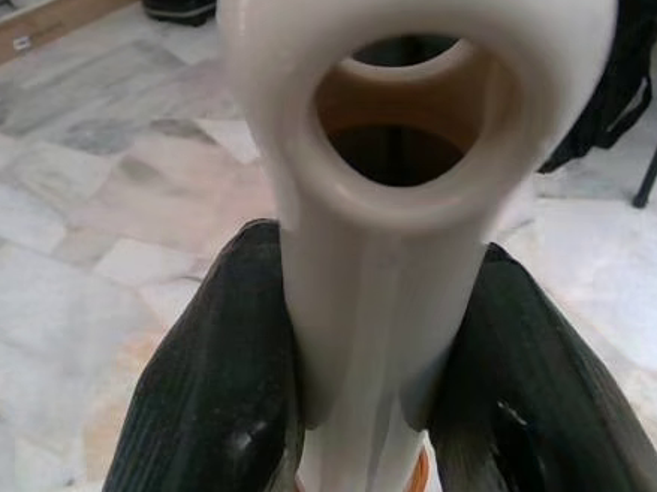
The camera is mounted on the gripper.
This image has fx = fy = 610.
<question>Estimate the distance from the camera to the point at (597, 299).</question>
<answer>40.4 inches</answer>
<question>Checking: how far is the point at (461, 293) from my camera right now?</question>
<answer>2.6 inches</answer>
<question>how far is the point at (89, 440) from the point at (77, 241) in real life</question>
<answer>17.7 inches</answer>
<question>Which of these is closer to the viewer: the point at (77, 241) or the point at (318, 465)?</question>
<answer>The point at (318, 465)</answer>
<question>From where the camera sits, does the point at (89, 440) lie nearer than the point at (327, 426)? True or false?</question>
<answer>False</answer>
